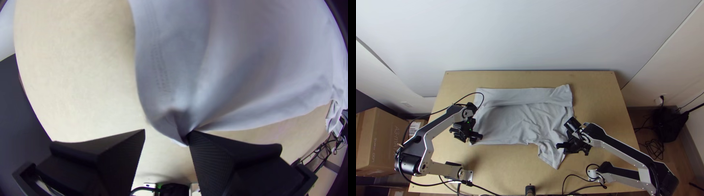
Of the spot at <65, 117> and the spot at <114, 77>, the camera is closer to the spot at <114, 77>.
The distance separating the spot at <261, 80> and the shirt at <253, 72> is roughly 11 mm.
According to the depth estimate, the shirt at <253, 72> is 83 mm from the camera.
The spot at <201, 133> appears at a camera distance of 88 mm.
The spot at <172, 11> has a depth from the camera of 69 mm.
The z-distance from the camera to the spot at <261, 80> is 84 mm.
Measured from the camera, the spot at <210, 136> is 79 mm away.
